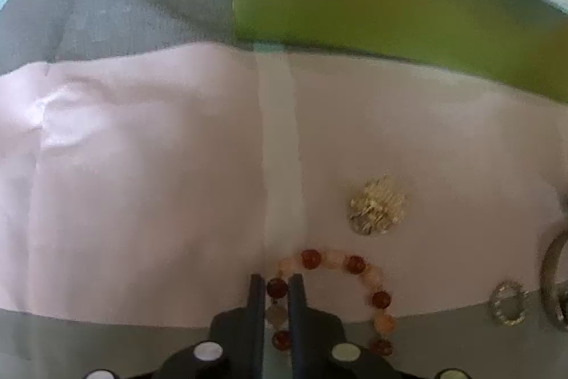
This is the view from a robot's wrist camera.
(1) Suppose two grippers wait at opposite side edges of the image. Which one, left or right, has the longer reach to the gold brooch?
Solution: left
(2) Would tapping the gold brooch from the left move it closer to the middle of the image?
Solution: no
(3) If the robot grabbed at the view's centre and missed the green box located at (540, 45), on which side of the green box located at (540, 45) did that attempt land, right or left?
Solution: left
